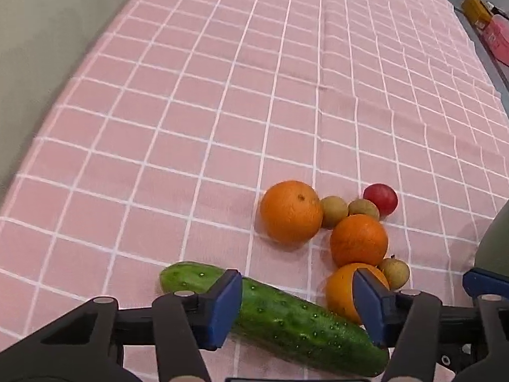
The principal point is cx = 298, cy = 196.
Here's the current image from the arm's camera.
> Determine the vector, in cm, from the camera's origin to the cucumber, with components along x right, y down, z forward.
(-1.0, 7.6, 20.2)
